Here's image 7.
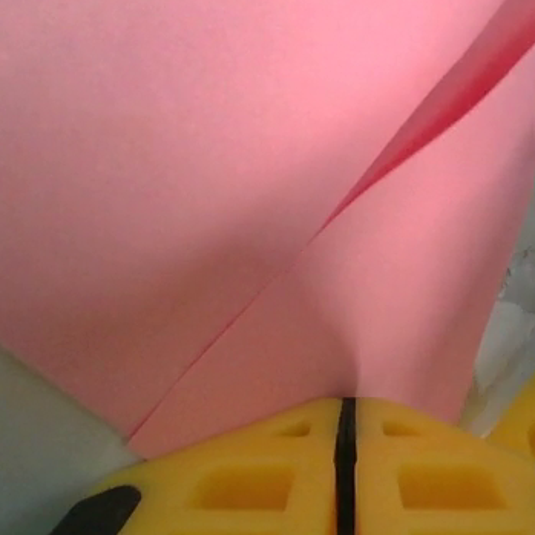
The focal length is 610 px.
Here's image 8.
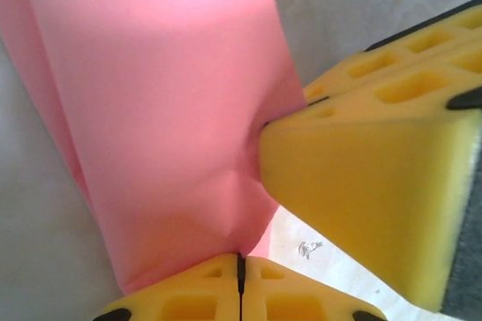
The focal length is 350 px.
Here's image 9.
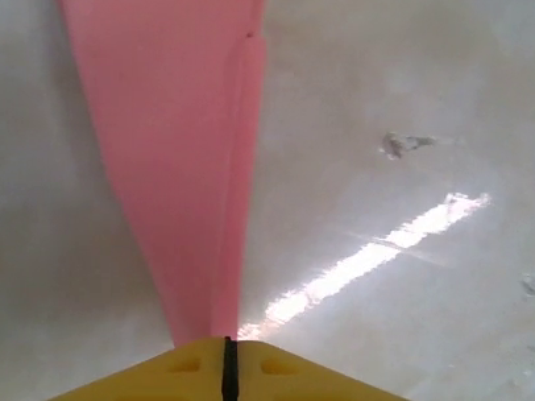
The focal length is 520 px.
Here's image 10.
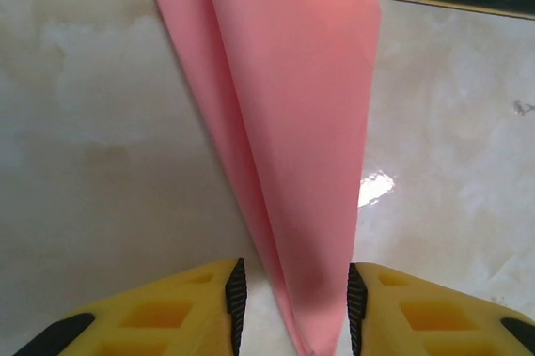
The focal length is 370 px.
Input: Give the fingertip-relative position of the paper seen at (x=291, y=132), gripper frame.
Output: left 0.1 inches, up 1.1 inches, forward 1.1 inches
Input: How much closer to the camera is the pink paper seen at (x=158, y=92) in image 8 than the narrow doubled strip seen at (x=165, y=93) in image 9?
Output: 1.5 inches
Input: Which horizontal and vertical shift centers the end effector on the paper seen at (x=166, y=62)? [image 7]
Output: left 0.7 inches, up 2.3 inches
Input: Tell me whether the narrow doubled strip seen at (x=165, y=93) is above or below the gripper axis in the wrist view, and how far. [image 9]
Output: up 1.5 inches
